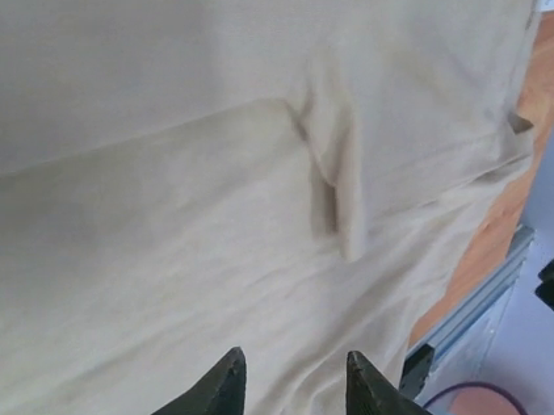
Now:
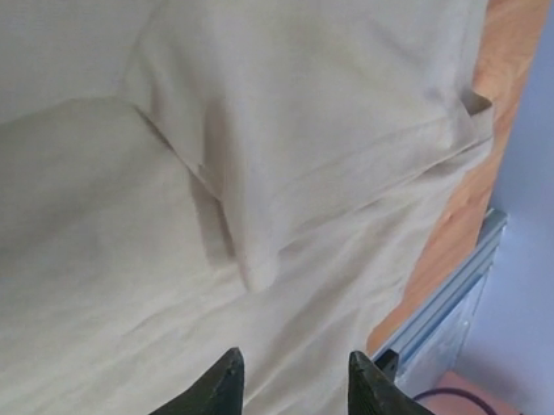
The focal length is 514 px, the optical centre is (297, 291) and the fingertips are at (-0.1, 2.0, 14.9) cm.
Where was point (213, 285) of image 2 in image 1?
[313, 255]
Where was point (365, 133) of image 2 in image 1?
[435, 141]
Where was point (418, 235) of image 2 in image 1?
[462, 237]
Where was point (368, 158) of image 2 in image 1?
[434, 163]
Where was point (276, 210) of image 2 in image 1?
[368, 197]
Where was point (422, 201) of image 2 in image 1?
[470, 205]
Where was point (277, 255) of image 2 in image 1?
[367, 234]
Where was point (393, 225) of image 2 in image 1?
[444, 224]
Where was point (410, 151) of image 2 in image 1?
[465, 160]
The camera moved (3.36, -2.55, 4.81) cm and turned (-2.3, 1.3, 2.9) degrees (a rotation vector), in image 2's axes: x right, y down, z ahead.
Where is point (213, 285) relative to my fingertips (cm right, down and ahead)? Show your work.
Match in image 1: (313, 255)
Lens distortion: small
Without the rotation = (313, 255) rotated by (2.3, -1.3, -2.9) degrees = (299, 234)
Disparity in x = 299 − 213 = 86 px
Pixels from centre = 299 − 297 = 2 px
Depth = (focal length × move right − pixels from centre × move ahead) / disparity = (514 × 3.36 − 2 × 4.81) / 86 = (1727.04 − 9.62) / 86 = 1717.42 / 86 = 20.0 cm
Right of the camera = (x − centre x) × depth / focal length = (213 − 297) × 20.0 / 514 = -3.3 cm
Down from the camera = (y − centre y) × depth / focal length = (285 − 291) × 20.0 / 514 = -0.2 cm
Offset = (right, down, depth) − fingertips = (-3.3, -0.2, 20.0) − (-0.1, 2.0, 14.9) = (-3.2, -2.2, 5.1) cm
Between the fingers? no
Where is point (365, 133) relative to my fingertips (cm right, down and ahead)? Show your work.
Match in image 1: (435, 141)
Lens distortion: small
Without the rotation = (435, 141) rotated by (2.3, -1.3, -2.9) degrees = (416, 113)
Disparity in x = 416 − 365 = 51 px
Pixels from centre = 416 − 297 = 119 px
Depth = (focal length × move right − pixels from centre × move ahead) / disparity = (514 × 3.36 − 119 × 4.81) / 51 = (1727.04 − 572.39) / 51 = 1154.65 / 51 = 22.6 cm
Right of the camera = (x − centre x) × depth / focal length = (365 − 297) × 22.6 / 514 = 3.0 cm
Down from the camera = (y − centre y) × depth / focal length = (133 − 291) × 22.6 / 514 = -6.9 cm
Offset = (right, down, depth) − fingertips = (3.0, -6.9, 22.6) − (-0.1, 2.0, 14.9) = (3.1, -8.9, 7.7) cm
Between the fingers? no
